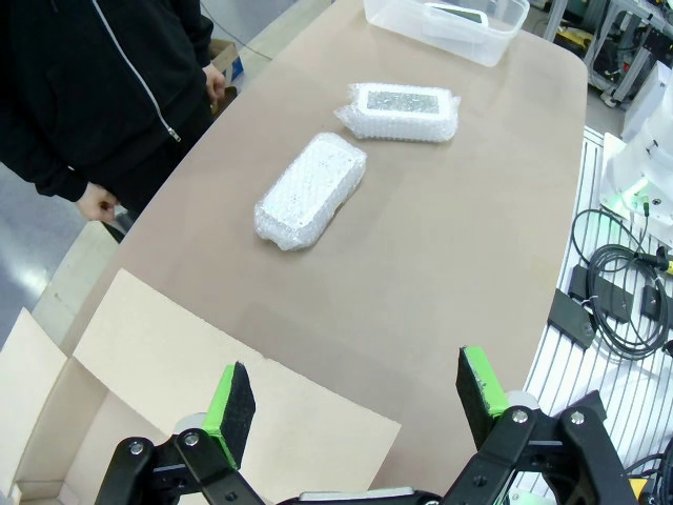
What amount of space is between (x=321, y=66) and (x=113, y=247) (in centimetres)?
135.6

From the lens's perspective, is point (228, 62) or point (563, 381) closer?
point (563, 381)

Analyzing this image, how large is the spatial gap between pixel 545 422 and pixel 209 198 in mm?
535

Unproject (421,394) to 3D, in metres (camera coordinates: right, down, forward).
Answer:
(0.103, 0.164, 0.425)

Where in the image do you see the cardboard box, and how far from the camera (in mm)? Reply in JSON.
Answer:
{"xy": [201, 380], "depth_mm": 337}

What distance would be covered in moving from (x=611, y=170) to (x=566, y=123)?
0.22 m

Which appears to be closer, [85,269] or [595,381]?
[595,381]

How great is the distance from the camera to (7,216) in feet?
5.28

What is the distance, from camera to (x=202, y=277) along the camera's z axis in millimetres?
496

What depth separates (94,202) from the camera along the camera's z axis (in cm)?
63.1

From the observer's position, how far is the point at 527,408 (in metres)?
0.09

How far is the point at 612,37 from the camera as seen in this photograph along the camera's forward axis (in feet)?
5.39

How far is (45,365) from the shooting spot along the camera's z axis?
1.126 ft

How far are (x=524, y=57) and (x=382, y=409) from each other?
2.391 feet

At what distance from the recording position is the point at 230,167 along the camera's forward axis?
56.5 centimetres

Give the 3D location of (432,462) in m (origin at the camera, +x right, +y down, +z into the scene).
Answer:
(0.115, 0.242, 0.392)

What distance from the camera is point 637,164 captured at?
59.0cm

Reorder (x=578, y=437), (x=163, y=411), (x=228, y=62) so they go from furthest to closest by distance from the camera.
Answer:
(x=228, y=62), (x=163, y=411), (x=578, y=437)
